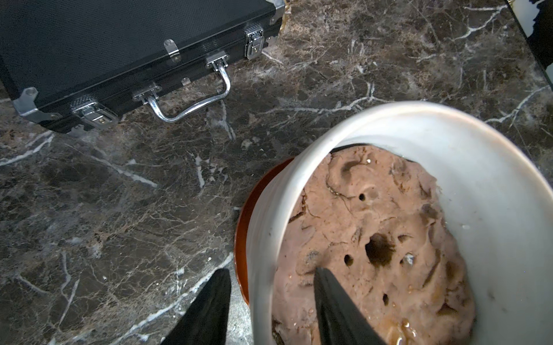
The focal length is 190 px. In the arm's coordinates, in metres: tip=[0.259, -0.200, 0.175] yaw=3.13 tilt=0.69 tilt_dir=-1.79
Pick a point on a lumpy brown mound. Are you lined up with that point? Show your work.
Lumpy brown mound: at (374, 239)
Where the gripper would land if lowered straight down: (271, 276)
Gap right in the picture ≈ 0.097 m
Gap up in the picture ≈ 0.008 m
Picture right, in the arm's axes = (cos(yaw), sin(yaw)) = (cos(3.13), sin(3.13)) = (-1.000, 0.012)
Picture up, in the arm's axes = (-sin(yaw), cos(yaw)) = (-0.012, -1.000)
Move = gap right × picture right + gap up × picture up = 0.097 × (-1.000, 0.012) + 0.008 × (-0.012, -1.000) = (-0.097, -0.007) m
Target = tip + move = (0.259, -0.200) + (-0.097, -0.007) = (0.162, -0.207) m
Length of the move = √((-0.097)² + (-0.007)²) = 0.097 m
Lined up (within 0.02 m)? 0.097 ≥ 0.02, so no
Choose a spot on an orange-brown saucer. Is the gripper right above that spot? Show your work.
Orange-brown saucer: at (242, 226)
Where the gripper would land if lowered straight down: (271, 276)
Gap right in the picture ≈ -0.012 m
Gap up in the picture ≈ 0.012 m
Picture right, in the arm's axes = (cos(yaw), sin(yaw)) = (cos(3.13), sin(3.13)) = (-1.000, 0.012)
Picture up, in the arm's axes = (-sin(yaw), cos(yaw)) = (-0.012, -1.000)
Move = gap right × picture right + gap up × picture up = -0.012 × (-1.000, 0.012) + 0.012 × (-0.012, -1.000) = (0.012, -0.012) m
Target = tip + move = (0.259, -0.200) + (0.012, -0.012) = (0.271, -0.212) m
Length of the move = √(0.012² + (-0.012)²) = 0.017 m
Lined up (within 0.02 m)? 0.017 < 0.02, so yes
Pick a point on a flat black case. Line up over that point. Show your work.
Flat black case: at (119, 44)
Where the gripper would land if lowered straight down: (271, 276)
Gap right in the picture ≈ -0.142 m
Gap up in the picture ≈ 0.187 m
Picture right, in the arm's axes = (cos(yaw), sin(yaw)) = (cos(3.13), sin(3.13)) = (-1.000, 0.012)
Picture up, in the arm's axes = (-sin(yaw), cos(yaw)) = (-0.012, -1.000)
Move = gap right × picture right + gap up × picture up = -0.142 × (-1.000, 0.012) + 0.187 × (-0.012, -1.000) = (0.140, -0.189) m
Target = tip + move = (0.259, -0.200) + (0.140, -0.189) = (0.399, -0.389) m
Length of the move = √(0.140² + (-0.189)²) = 0.235 m
Lined up to begin with (within 0.02 m)? 0.235 ≥ 0.02, so no
